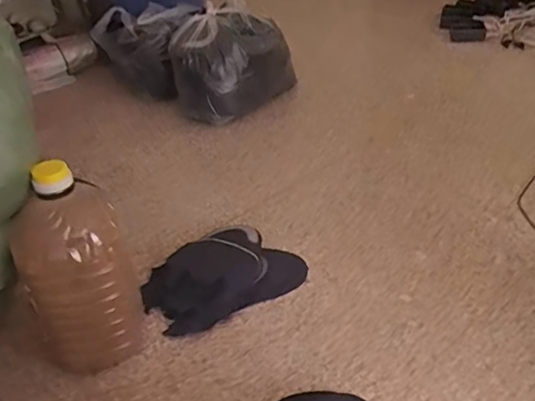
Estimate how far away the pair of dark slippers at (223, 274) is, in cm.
114.0
